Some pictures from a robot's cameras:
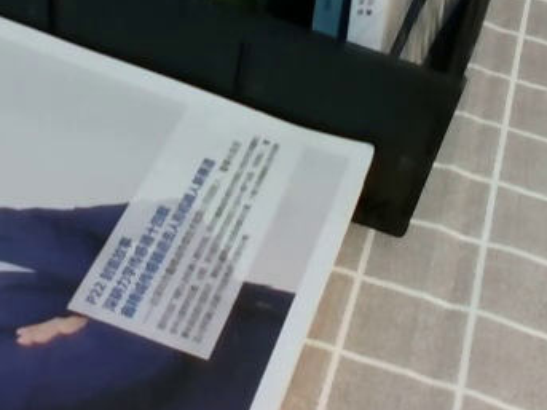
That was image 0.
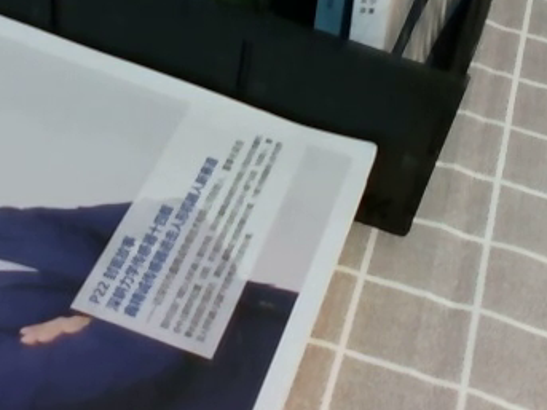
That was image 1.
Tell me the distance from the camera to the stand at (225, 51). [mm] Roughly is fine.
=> 382 millimeters
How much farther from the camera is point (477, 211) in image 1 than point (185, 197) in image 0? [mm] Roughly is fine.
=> 79 millimeters
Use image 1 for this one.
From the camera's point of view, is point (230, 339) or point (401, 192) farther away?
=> point (401, 192)
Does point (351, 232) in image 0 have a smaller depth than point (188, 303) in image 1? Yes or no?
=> no
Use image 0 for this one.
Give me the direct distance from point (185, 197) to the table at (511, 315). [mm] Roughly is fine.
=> 148 millimeters
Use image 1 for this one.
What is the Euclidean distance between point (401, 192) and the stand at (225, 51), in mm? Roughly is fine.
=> 95 millimeters
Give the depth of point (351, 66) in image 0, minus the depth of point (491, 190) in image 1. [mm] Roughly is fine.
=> -88 millimeters
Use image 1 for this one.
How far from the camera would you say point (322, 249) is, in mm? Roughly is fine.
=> 359 millimeters
